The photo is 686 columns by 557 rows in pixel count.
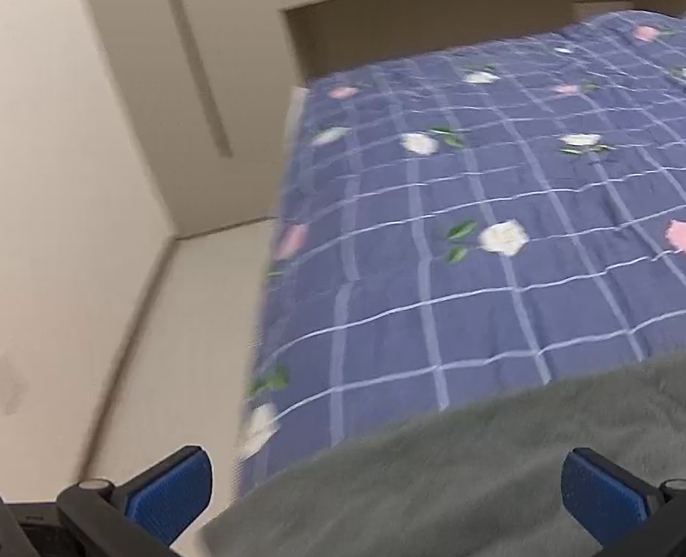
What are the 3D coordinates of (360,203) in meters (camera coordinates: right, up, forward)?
(0.018, 0.079, 0.580)

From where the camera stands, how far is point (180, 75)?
4.973 feet

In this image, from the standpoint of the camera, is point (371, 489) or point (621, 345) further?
point (621, 345)

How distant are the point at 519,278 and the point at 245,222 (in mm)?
1471

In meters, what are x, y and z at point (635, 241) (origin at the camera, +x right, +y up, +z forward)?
(0.247, 0.035, 0.420)

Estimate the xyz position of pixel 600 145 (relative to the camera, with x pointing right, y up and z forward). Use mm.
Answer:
(295, 160, 575)

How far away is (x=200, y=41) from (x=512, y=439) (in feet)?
4.932

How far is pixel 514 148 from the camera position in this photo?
61.1 cm

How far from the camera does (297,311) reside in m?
0.474

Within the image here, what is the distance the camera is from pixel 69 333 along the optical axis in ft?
3.727

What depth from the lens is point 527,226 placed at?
1.550ft

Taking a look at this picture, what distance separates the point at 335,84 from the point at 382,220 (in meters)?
0.564

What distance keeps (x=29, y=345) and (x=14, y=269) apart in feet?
0.517

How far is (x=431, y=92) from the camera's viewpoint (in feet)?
2.723

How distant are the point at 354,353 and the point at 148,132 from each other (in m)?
1.465

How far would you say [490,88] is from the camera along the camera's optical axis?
0.803 m

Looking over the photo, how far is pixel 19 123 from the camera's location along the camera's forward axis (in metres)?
1.056

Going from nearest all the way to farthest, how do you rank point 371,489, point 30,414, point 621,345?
point 371,489 < point 621,345 < point 30,414

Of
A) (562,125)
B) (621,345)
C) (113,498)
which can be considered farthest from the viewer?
(562,125)

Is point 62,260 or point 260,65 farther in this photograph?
point 260,65

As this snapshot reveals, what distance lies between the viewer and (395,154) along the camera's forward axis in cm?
65.9

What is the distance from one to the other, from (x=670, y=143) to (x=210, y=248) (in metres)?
1.452

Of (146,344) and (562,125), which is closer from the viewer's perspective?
(562,125)
